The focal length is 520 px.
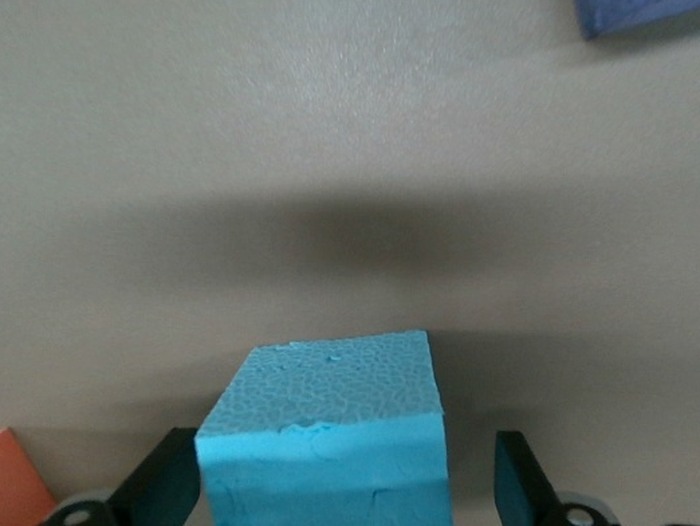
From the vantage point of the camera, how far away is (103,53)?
160mm

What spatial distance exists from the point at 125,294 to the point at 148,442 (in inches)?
2.11

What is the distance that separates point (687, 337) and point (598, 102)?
0.085m

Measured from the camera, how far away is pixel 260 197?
0.549 feet

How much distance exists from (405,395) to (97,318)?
111 millimetres

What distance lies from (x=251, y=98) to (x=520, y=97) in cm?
8.3

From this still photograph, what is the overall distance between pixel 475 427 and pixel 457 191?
0.083 meters

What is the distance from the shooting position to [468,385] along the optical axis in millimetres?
177

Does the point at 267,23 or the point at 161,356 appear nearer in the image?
the point at 267,23

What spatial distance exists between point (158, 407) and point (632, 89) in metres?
0.188

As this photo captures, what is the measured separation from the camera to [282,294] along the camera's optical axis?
17.4cm

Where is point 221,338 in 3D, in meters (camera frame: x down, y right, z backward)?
(0.025, -0.043, -0.178)

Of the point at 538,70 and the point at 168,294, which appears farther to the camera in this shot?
the point at 168,294

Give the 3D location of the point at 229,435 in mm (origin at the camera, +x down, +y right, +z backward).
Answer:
(39, -27, -121)

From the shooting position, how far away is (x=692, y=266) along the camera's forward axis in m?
0.165

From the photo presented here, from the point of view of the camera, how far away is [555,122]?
157 mm

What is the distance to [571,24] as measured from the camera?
0.497ft

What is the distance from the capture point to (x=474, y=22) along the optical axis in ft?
0.501

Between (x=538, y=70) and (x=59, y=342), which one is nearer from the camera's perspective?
(x=538, y=70)

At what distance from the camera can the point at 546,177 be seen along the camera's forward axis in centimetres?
16.1

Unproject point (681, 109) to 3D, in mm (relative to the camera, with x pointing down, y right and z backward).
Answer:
(-48, 104, -154)
